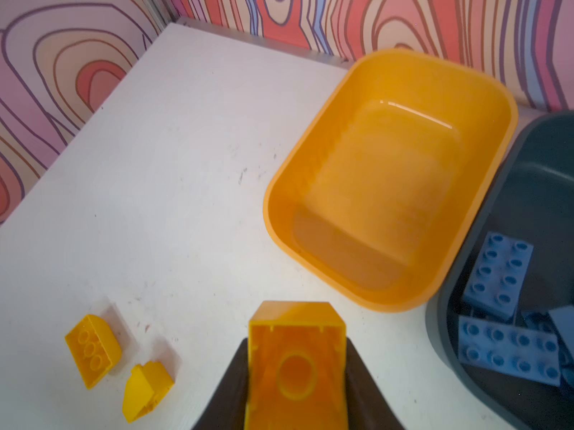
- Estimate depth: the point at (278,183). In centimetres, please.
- 23.6 centimetres
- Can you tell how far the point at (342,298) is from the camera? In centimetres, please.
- 24.9 centimetres
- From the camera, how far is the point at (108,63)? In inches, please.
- 18.1 inches
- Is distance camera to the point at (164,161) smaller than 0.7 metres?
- yes
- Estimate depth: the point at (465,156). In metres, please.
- 0.266 metres
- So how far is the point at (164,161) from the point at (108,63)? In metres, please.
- 0.271 metres
